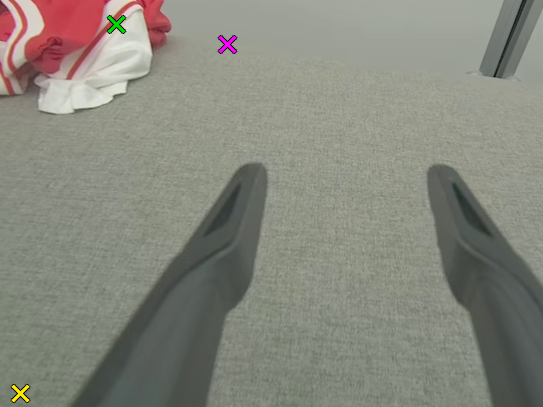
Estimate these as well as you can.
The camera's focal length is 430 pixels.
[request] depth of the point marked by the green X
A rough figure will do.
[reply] Roughly 0.34 metres.
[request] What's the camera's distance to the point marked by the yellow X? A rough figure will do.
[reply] It's roughly 0.18 metres from the lens.
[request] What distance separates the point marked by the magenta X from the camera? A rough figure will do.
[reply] 0.43 metres.
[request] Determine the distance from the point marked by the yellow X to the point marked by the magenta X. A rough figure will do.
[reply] About 0.34 metres, straight-line.
